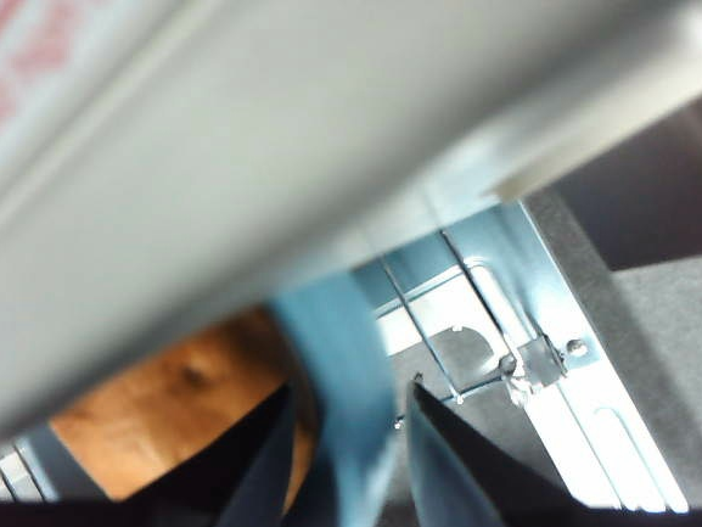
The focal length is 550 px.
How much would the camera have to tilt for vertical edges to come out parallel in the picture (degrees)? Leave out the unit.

63

